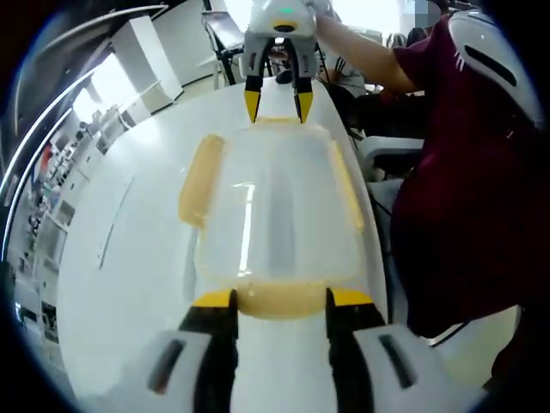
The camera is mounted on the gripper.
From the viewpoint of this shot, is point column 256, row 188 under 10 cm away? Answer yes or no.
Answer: No.
